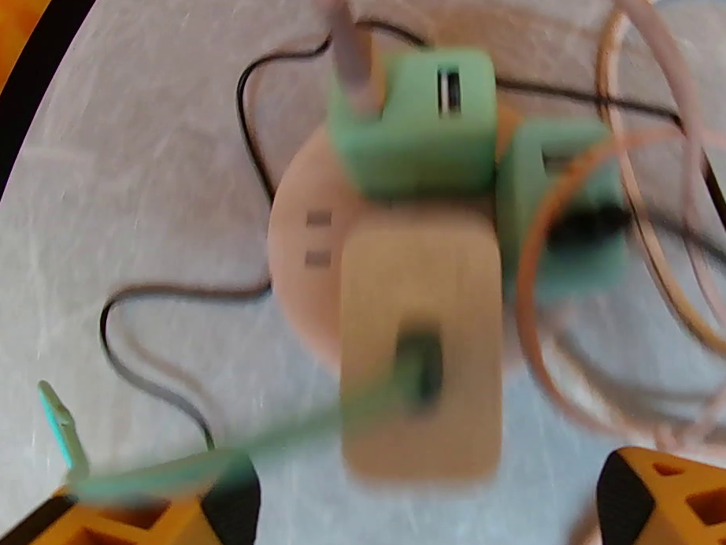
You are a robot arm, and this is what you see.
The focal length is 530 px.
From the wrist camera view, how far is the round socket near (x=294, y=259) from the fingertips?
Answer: Approx. 8.5 centimetres.
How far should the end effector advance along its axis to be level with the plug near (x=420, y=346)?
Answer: Approx. 1.3 centimetres.
